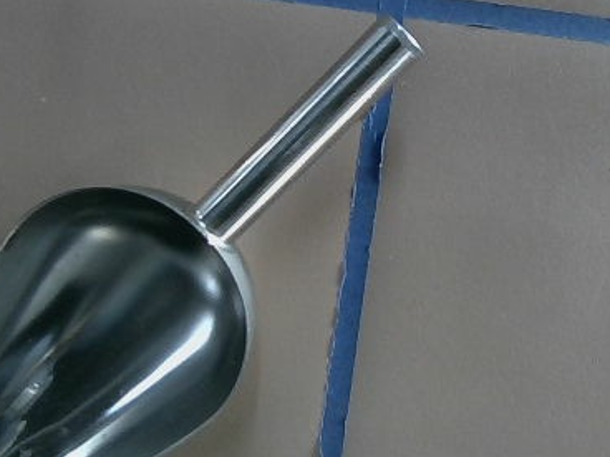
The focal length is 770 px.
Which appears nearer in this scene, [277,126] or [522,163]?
[277,126]

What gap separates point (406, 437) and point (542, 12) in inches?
7.09

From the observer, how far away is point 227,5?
308 millimetres

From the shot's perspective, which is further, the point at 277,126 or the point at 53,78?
the point at 53,78

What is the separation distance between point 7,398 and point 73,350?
0.112ft

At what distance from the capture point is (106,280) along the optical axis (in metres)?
0.286

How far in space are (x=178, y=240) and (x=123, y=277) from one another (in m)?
0.025

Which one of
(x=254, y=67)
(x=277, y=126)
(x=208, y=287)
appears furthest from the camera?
(x=254, y=67)

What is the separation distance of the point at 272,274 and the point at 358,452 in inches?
3.22

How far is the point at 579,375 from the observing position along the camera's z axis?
30.6 centimetres

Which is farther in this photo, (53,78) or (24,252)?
(53,78)

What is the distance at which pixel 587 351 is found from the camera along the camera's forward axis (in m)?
0.305

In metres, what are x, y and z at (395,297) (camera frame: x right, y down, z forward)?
(0.037, 0.028, 0.309)

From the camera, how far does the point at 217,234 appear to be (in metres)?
0.268

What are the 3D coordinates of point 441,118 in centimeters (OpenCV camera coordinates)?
(5.5, -4.4, 30.4)

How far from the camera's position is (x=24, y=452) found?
1.002 ft

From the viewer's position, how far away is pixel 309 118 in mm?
258

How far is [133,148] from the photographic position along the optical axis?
1.030 feet

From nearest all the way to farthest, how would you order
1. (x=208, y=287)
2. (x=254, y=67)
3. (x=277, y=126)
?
(x=277, y=126), (x=208, y=287), (x=254, y=67)

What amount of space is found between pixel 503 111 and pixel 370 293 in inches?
3.57

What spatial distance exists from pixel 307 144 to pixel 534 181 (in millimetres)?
101

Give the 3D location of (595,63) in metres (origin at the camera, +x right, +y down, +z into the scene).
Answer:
(0.116, -0.066, 0.299)

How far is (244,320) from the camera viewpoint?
0.280 meters
